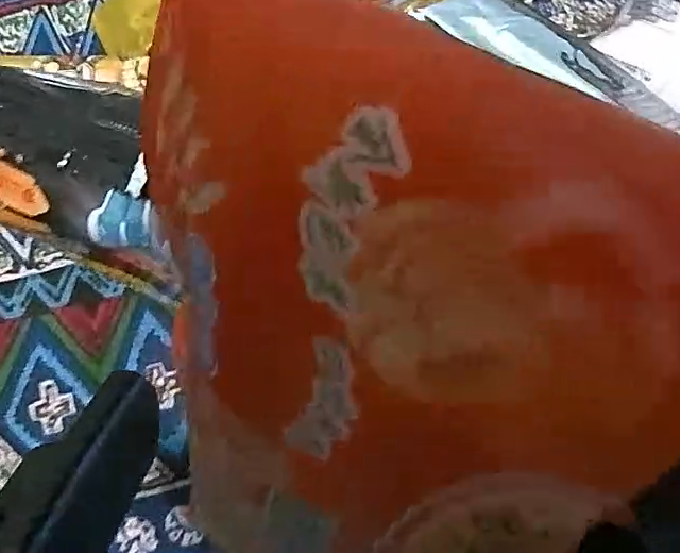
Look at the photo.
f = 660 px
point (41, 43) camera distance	21.4 cm
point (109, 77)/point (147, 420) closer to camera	point (147, 420)
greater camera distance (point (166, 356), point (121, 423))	point (166, 356)
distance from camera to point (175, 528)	16.6 cm
